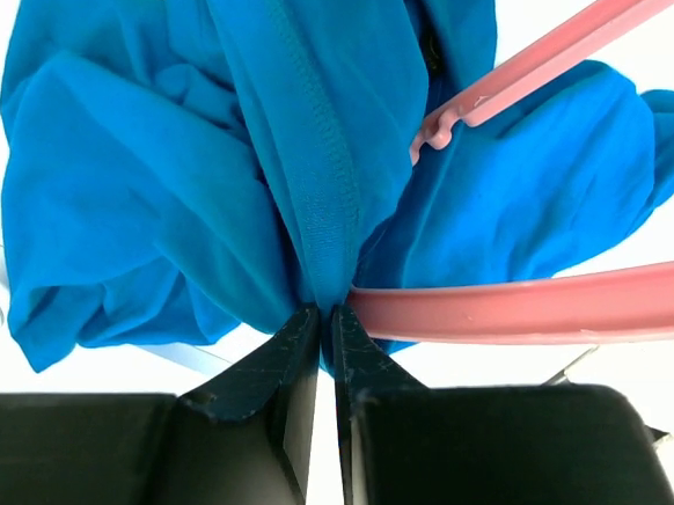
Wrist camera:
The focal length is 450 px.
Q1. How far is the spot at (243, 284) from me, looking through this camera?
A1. About 18.1 cm.

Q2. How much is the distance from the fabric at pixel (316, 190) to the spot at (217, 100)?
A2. About 8.4 cm, straight-line.

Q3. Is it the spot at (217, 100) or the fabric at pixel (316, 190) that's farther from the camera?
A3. The spot at (217, 100) is further.

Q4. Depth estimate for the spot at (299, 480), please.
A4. 10.6 cm or so.

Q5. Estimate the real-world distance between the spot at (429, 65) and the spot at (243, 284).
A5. The distance is about 11.7 cm.

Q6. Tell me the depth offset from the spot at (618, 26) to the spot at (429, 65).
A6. It's 6.3 cm farther away.

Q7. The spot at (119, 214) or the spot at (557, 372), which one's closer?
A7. That's the spot at (119, 214).

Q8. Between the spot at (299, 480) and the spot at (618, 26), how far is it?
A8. Roughly 14.5 cm in a straight line.

